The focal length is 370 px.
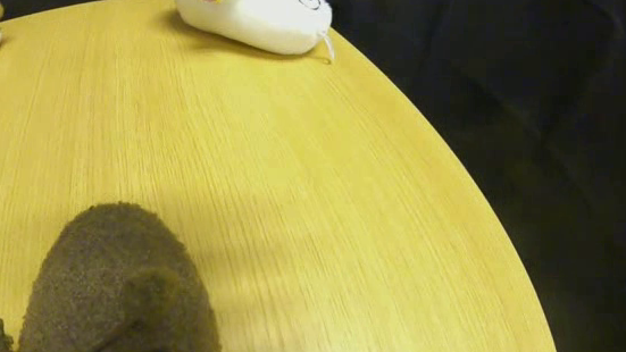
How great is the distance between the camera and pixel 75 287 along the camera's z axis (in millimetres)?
106

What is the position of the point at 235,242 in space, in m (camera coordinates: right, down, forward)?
(-0.044, 0.043, 0.207)

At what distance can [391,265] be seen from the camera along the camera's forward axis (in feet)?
0.72

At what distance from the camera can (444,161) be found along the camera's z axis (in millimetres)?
313

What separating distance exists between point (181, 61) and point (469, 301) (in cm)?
35.7

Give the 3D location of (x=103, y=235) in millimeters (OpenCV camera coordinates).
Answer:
(-84, 26, 131)

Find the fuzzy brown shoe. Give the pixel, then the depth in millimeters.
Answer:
(117, 334), 96 millimeters

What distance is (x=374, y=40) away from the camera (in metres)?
0.84

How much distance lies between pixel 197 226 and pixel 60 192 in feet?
0.33

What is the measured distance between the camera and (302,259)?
0.681ft

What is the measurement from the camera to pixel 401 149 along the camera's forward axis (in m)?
0.31

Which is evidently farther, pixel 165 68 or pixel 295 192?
pixel 165 68

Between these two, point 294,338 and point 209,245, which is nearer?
point 294,338

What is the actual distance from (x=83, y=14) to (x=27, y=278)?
51.0 cm

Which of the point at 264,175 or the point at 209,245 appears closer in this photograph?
the point at 209,245

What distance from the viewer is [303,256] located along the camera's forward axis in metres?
0.21

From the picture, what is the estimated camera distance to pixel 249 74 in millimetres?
358

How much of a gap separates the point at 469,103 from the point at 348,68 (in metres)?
0.41
